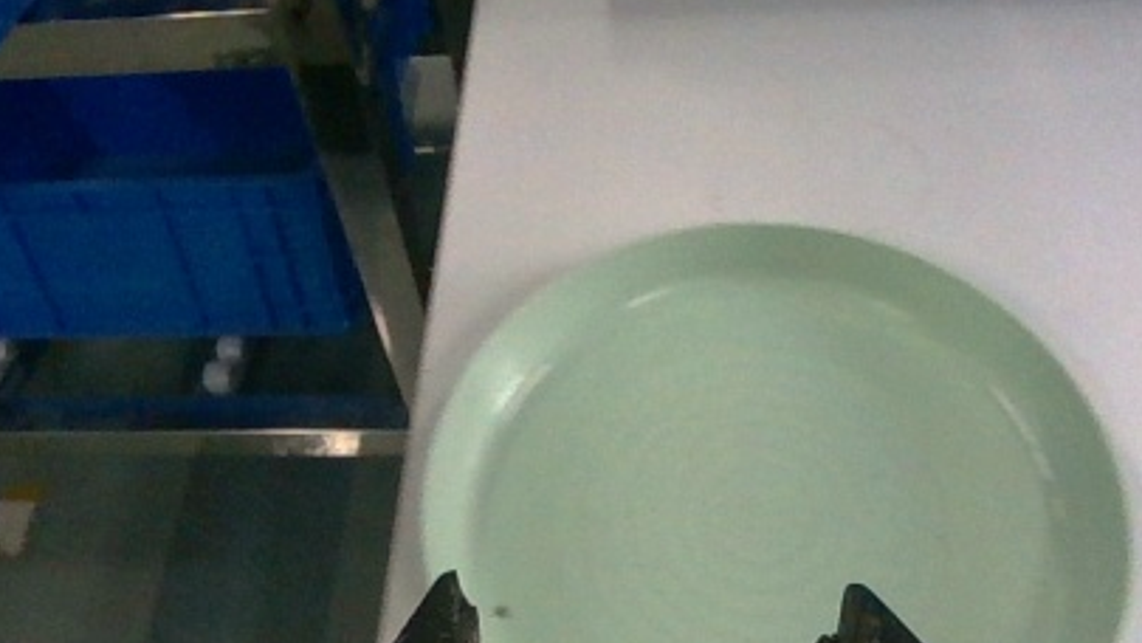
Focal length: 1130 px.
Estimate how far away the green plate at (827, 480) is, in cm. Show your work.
True size ≈ 18.1 cm
Edge pixels: (436, 441), (1128, 511)
Apparent size = √((1128 − 436)² + (511 − 441)²) = 696 px
Depth = focal length × true size / apparent size = 1130 × 18.1 / 696 = 29.4 cm
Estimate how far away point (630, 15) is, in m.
0.452
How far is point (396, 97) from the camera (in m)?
0.705
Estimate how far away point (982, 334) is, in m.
0.323
